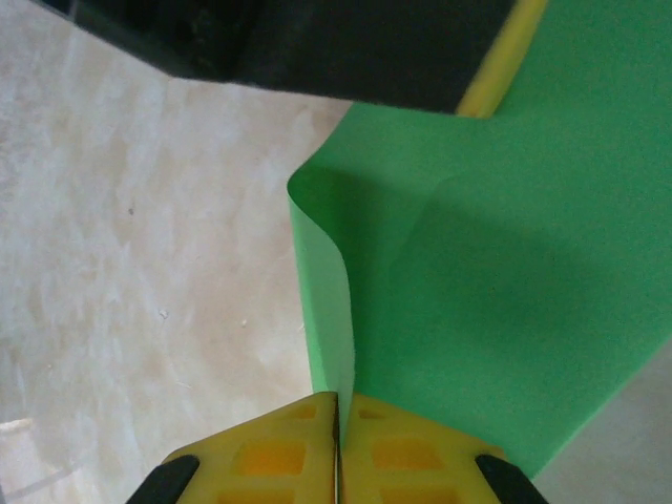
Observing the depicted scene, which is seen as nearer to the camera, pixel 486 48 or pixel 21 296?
pixel 486 48

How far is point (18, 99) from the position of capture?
30.3 cm

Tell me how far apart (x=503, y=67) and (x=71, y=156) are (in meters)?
0.250

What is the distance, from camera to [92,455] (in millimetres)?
193

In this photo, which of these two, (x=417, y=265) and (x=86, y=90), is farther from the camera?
(x=86, y=90)

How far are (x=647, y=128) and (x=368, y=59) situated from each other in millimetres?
61

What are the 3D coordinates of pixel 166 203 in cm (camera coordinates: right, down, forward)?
(-7.4, -2.3, 18.1)

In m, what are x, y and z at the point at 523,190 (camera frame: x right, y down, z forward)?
(0.043, -0.015, 0.095)

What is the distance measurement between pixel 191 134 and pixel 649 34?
0.156 metres

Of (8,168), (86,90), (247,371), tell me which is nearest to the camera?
(247,371)

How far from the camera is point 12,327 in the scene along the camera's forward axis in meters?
0.264

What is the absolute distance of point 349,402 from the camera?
8.0 centimetres

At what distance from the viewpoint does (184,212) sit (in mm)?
172

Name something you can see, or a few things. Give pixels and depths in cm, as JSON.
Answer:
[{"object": "sheet", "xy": [504, 284], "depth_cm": 9.6}]

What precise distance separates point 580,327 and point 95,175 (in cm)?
23.4

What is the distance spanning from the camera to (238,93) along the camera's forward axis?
16.1 centimetres

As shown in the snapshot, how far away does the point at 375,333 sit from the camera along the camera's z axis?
0.114 meters

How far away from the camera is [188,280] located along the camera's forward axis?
0.544ft
